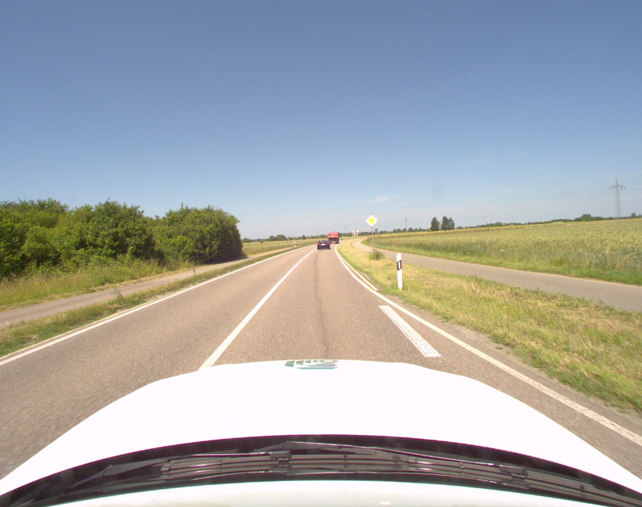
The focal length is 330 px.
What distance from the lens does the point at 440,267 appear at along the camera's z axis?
15865 mm

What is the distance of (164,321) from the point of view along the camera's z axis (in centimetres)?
627

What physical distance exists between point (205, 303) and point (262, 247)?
51.1 meters

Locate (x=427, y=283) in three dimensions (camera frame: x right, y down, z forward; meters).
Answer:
(3.61, 0.98, 11.34)

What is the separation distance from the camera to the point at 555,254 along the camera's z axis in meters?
14.0

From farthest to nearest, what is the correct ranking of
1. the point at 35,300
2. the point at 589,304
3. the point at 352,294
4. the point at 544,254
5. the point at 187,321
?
the point at 544,254 → the point at 35,300 → the point at 352,294 → the point at 589,304 → the point at 187,321

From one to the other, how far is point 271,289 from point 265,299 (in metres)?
1.58

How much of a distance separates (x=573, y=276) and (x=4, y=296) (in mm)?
20655

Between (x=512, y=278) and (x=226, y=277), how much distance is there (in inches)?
422

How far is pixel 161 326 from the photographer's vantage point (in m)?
5.86

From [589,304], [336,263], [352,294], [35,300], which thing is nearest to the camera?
[589,304]

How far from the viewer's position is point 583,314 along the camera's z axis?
20.9 feet

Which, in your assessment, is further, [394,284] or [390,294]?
[394,284]

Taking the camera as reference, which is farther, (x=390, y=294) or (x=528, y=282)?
(x=528, y=282)

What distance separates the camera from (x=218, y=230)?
32.2 meters

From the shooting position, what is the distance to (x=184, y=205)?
1272 inches

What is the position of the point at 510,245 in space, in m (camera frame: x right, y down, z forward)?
(10.30, -0.46, 18.28)

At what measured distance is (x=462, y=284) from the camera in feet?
33.8

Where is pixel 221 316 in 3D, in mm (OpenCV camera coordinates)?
(-2025, 1238, 6574)

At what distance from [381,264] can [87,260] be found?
18628mm

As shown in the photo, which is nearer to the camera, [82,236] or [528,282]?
[528,282]

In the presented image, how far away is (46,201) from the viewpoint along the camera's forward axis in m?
36.3

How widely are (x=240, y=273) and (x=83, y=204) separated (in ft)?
51.2
